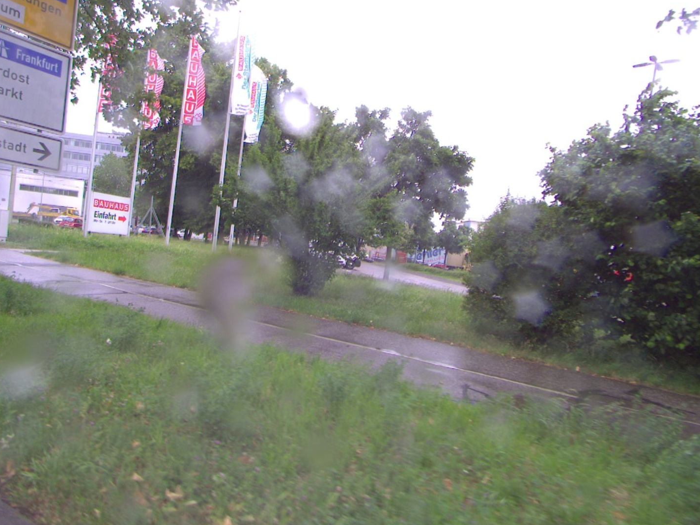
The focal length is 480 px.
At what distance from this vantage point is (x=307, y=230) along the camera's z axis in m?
12.4

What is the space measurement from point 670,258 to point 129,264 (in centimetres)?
1438

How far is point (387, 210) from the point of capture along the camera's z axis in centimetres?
1190

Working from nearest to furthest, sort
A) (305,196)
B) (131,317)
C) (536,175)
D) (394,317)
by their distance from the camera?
1. (131,317)
2. (536,175)
3. (394,317)
4. (305,196)

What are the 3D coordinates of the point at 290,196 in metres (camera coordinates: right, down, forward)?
(-1.52, -1.61, 12.14)

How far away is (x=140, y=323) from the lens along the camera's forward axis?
22.7ft

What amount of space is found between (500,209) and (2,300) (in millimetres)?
9082

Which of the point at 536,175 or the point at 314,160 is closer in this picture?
the point at 536,175

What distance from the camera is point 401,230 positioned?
42.6ft

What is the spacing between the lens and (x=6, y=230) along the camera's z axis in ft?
63.3

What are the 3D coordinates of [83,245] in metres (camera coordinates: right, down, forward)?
(-10.94, -0.65, 19.37)

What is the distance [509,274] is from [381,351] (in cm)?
352

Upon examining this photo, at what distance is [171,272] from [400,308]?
7.12 m

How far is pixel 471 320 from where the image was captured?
11.7 metres

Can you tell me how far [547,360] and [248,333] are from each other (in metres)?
5.31

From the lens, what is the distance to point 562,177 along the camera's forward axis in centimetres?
873

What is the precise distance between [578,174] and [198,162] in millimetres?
46814

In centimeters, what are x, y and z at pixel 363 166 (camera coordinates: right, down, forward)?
(34, -248, 1299)

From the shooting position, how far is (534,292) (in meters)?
9.52

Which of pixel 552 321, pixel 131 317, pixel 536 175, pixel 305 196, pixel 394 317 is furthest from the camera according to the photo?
pixel 305 196

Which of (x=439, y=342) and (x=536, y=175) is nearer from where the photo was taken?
(x=439, y=342)

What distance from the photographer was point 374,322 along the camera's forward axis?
10138 millimetres

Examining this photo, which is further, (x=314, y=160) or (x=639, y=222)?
(x=314, y=160)
